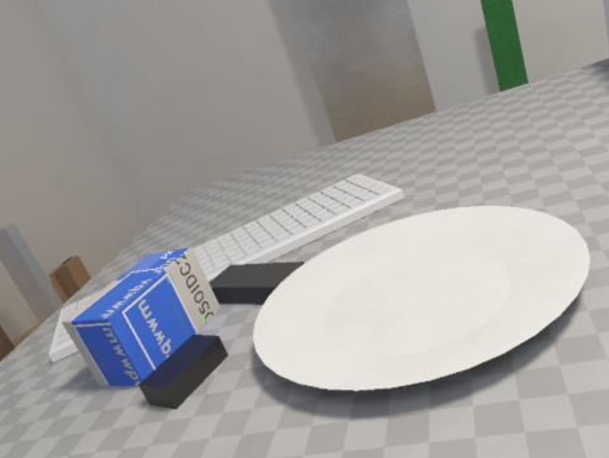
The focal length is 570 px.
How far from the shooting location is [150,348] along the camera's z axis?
489mm

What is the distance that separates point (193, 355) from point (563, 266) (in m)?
0.287

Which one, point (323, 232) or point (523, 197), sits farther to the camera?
point (323, 232)

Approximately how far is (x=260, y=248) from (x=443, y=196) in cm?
21.6

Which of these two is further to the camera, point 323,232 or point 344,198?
point 344,198

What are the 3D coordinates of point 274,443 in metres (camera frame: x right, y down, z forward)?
(-0.019, 0.137, 0.353)

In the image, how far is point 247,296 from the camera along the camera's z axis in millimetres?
552

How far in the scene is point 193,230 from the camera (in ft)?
2.875

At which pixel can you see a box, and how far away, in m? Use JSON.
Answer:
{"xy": [251, 282], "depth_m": 0.552}

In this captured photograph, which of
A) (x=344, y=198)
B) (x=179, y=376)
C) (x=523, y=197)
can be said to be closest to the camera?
(x=179, y=376)

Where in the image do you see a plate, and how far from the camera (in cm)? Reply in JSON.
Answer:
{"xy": [422, 297], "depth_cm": 44.6}

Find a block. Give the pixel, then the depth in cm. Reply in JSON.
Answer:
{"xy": [183, 371], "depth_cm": 43.7}

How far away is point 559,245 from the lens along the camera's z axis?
1.378ft

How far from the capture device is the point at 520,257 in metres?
0.440

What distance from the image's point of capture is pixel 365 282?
0.504 m

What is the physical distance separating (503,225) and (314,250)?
0.703ft

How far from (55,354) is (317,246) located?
306 millimetres

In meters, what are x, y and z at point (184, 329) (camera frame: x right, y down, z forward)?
(-0.114, 0.096, 0.526)

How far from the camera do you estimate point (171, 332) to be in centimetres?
51.2

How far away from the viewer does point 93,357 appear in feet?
1.611
